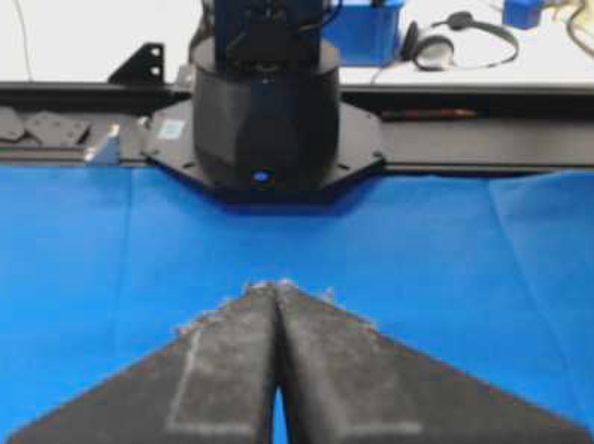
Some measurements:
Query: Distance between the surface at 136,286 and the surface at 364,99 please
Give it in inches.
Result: 13.8 inches
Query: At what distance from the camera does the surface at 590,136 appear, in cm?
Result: 88.0 centimetres
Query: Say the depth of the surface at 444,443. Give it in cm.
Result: 8.1 centimetres
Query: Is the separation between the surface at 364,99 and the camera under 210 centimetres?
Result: Yes
